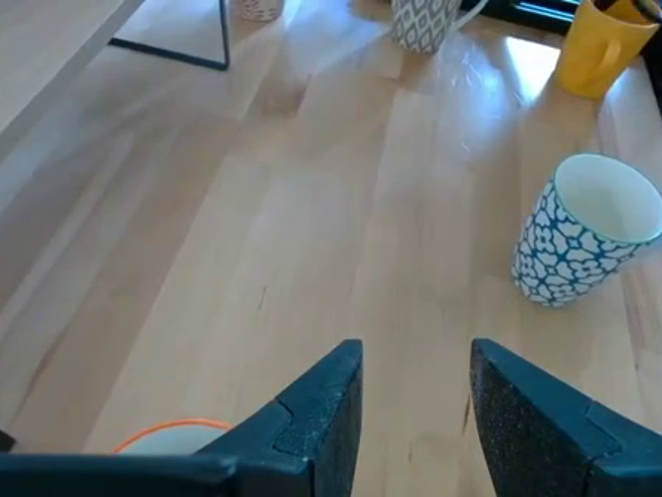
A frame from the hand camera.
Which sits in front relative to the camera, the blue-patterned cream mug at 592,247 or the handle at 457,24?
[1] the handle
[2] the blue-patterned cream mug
[2]
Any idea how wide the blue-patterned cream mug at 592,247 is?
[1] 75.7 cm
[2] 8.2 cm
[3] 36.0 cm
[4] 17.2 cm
[2]
